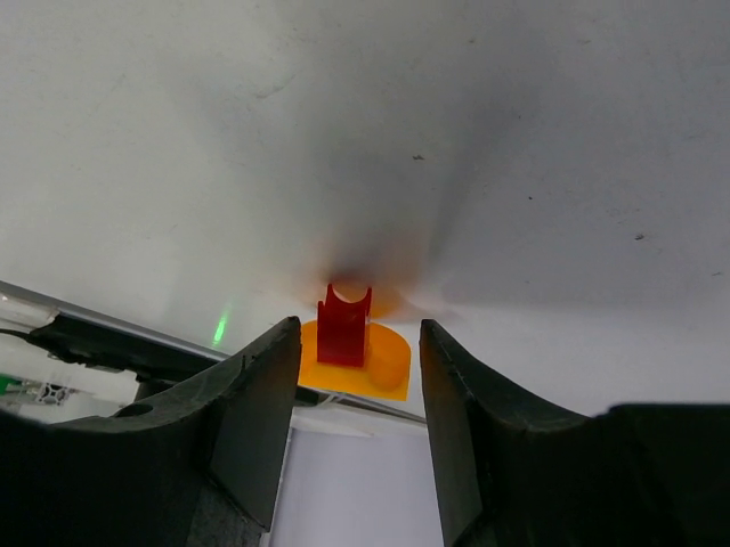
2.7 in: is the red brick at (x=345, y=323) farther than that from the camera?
Yep.

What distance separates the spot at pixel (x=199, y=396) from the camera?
~3.2 in.

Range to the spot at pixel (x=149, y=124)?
~3.7 in.

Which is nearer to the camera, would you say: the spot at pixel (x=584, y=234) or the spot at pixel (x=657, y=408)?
The spot at pixel (x=657, y=408).

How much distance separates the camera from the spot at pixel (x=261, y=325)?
~8.8 in.

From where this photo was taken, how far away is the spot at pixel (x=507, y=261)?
~5.0 in.

